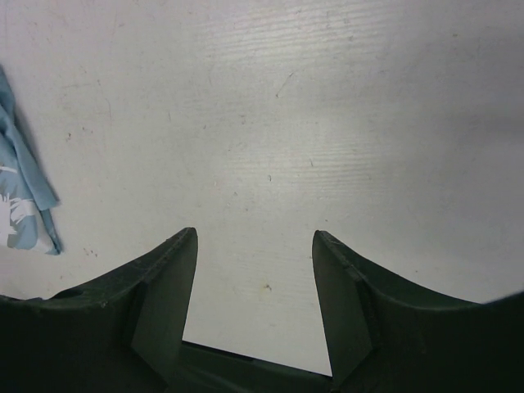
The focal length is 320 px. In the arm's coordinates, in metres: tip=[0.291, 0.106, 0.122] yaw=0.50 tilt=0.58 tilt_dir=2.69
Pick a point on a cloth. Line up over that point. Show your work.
Cloth: pixel (28, 198)
Going straight down, the gripper lands at: (312, 160)
Offset right in the picture ≈ -0.359 m
Offset up in the picture ≈ -0.091 m
Picture right, in the arm's axes = (cos(yaw), sin(yaw)) = (cos(0.50), sin(0.50)) = (0.878, 0.479)
Picture up, in the arm's axes = (-sin(yaw), cos(yaw)) = (-0.479, 0.878)
Move = offset right · picture right + offset up · picture up = -0.359 · (0.878, 0.479) + (-0.091) · (-0.479, 0.878) = (-0.272, -0.252) m
Goal = tip + move = (0.291, 0.106) + (-0.272, -0.252) = (0.019, -0.146) m
Length of the move = √((-0.272)² + (-0.252)²) = 0.371 m
Lined up before the move (within 0.02 m)? 0.371 ≥ 0.02, so no
